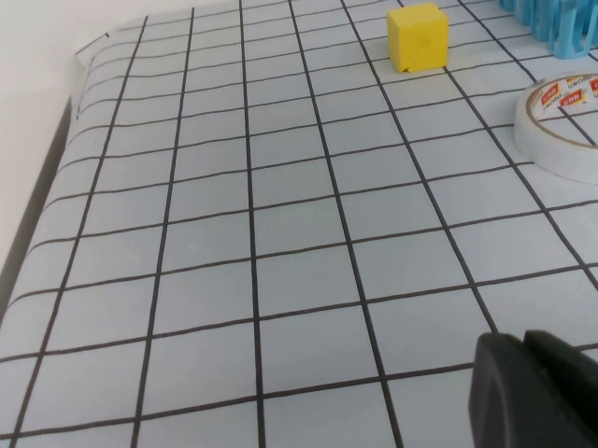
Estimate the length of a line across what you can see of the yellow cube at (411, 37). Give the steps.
Actual size ≈ 4.8 cm
Edge pixels: (388, 39), (447, 35)
Apparent size = √((447 - 388)² + (39 - 35)²) = 59 px
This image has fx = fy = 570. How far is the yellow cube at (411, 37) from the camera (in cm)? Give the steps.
Distance from the camera = focal length · actual size / apparent size = 570 · 4.8 / 59 = 46.4 cm
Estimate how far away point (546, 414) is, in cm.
8.1
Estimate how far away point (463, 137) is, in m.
0.379
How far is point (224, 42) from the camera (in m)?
0.563
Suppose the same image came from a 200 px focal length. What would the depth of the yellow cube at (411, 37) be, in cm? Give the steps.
Distance from the camera = focal length · actual size / apparent size = 200 · 4.8 / 59 = 16.3 cm
